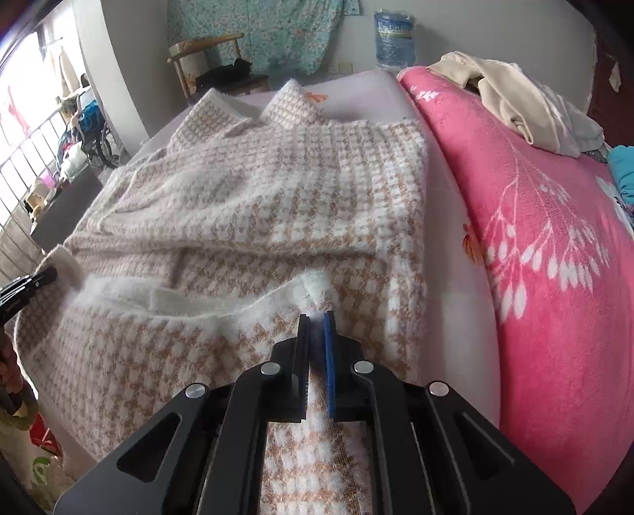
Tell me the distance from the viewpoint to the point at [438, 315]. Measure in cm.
~13.5 centimetres
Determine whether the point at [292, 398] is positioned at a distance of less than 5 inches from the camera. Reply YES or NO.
YES
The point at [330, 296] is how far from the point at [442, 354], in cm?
~7.6 centimetres
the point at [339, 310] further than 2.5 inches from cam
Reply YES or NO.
YES
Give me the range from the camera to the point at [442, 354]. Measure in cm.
~12.3 centimetres
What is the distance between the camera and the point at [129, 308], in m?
~0.133 metres
